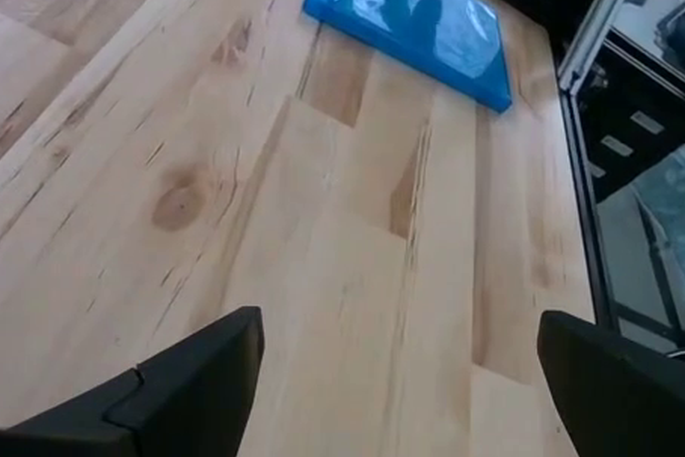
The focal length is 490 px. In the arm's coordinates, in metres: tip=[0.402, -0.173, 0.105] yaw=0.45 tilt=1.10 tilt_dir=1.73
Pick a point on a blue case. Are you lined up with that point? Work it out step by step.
Blue case: at (411, 14)
Where the gripper would land, going straight down: (264, 449)
Gap right in the picture ≈ 0.060 m
Gap up in the picture ≈ 0.321 m
Picture right, in the arm's axes = (cos(yaw), sin(yaw)) = (cos(0.45), sin(0.45)) = (0.900, 0.435)
Picture up, in the arm's axes = (-sin(yaw), cos(yaw)) = (-0.435, 0.900)
Move = gap right × picture right + gap up × picture up = 0.060 × (0.900, 0.435) + 0.321 × (-0.435, 0.900) = (-0.086, 0.315) m
Goal = tip + move = (0.402, -0.173) + (-0.086, 0.315) = (0.316, 0.142) m
Distance to move = √((-0.086)² + 0.315²) = 0.327 m
Lined up (within 0.02 m)? 0.327 ≥ 0.02, so no
